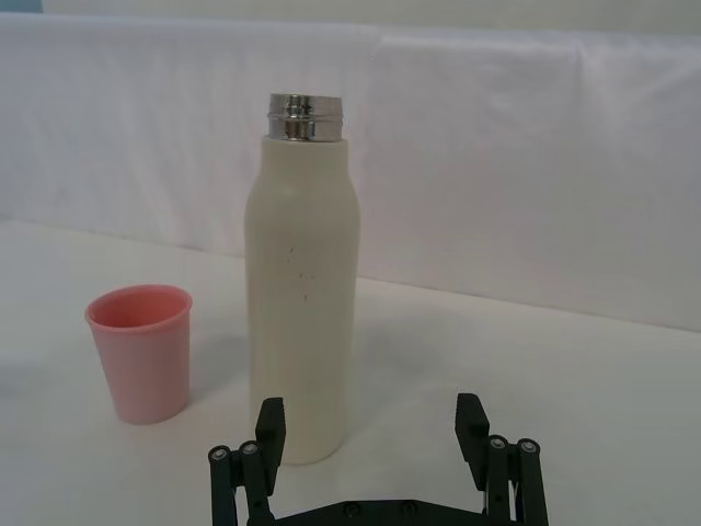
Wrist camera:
Query: I'd like the distance from the camera to the cup lid near (x=140, y=352). No need to be exact.
Result: 28 centimeters
Query: Which would the camera see as farther away: the point at (x=395, y=278) or the thermos near (x=302, y=318)?
Result: the point at (x=395, y=278)
Query: Find the real distance, not the image one, between the thermos near (x=302, y=318) and the point at (x=395, y=278). No need to be exact.
Result: 33 centimeters
Query: Measured from the camera, is the point at (x=487, y=413) farther than the point at (x=100, y=49)? Return a boolean.
Result: false
Query: I'd like the distance from the camera to the point at (x=141, y=195). No need to be exact.
Result: 61 centimeters
